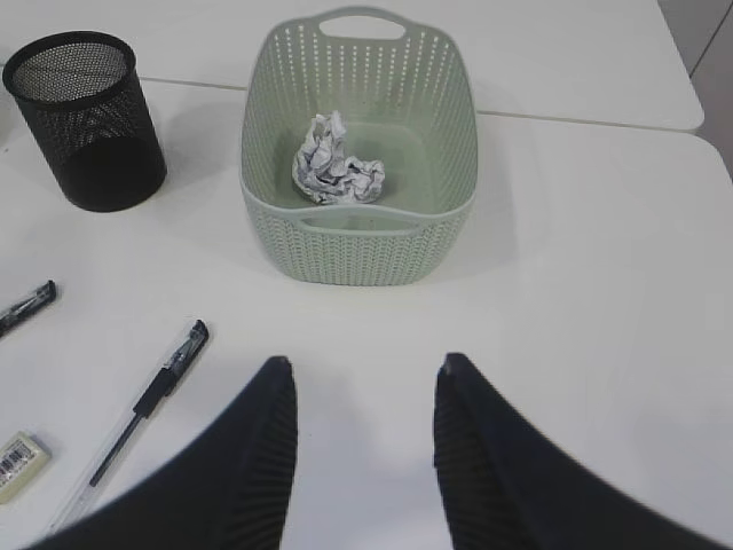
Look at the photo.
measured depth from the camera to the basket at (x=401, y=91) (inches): 19
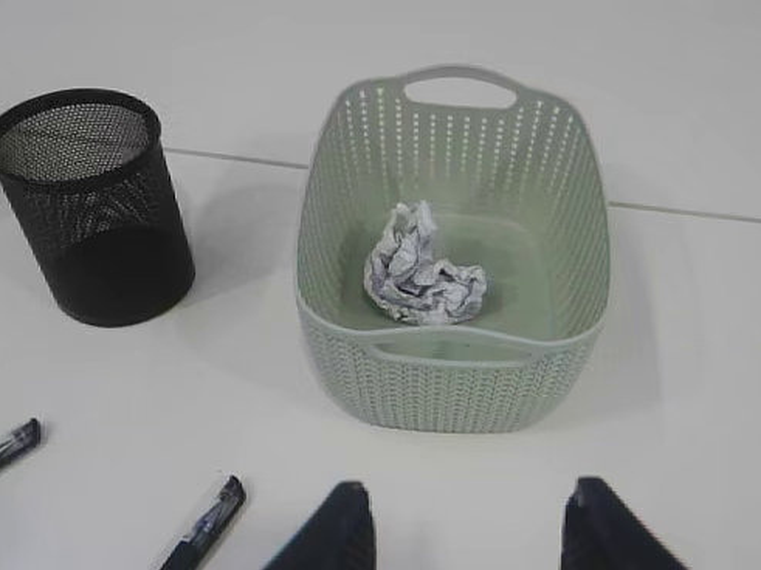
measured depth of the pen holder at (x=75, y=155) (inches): 17
